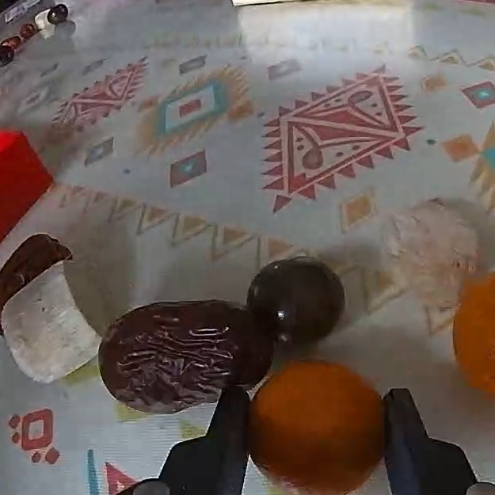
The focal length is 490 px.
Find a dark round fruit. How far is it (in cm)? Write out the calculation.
Position in the image: (295, 300)
Opposite edges: (273, 262), (324, 338)
Span in pixels = √((324 − 273)² + (338 − 262)²) = 92 px
Actual span ≈ 2.7 cm
Distance = focal length × actual span ÷ span in pixels = 490 × 2.7 ÷ 92 = 14.4 cm
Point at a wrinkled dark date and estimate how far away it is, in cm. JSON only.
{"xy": [184, 354], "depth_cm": 12.3}
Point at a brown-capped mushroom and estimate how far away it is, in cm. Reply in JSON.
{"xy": [40, 310], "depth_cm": 14.0}
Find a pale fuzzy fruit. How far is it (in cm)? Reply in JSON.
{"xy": [431, 243], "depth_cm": 14.1}
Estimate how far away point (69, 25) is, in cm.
45.4
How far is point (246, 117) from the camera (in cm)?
23.5
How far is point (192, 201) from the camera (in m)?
0.203
